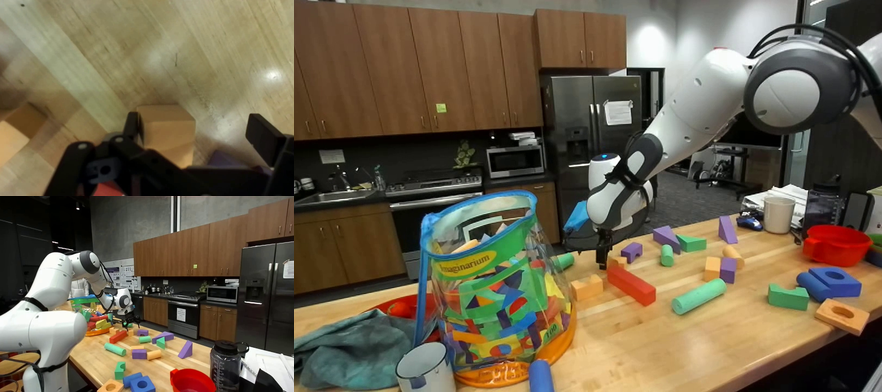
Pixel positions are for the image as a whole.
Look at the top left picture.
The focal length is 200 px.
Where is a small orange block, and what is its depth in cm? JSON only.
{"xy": [169, 136], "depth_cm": 13.8}
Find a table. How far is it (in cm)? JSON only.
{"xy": [145, 59], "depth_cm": 15.8}
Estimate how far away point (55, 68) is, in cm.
14.6
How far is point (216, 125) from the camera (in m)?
0.188
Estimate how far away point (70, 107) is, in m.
0.156
